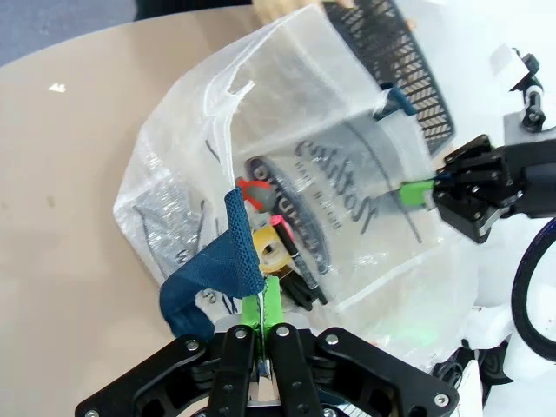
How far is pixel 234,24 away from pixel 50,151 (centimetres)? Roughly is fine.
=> 34 centimetres
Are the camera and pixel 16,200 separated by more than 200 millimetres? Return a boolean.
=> true
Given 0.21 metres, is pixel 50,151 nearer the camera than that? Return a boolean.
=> false
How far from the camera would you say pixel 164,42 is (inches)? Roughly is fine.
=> 15 inches
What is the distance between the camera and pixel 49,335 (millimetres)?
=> 273 millimetres
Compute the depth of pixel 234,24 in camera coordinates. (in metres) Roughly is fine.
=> 0.43 metres
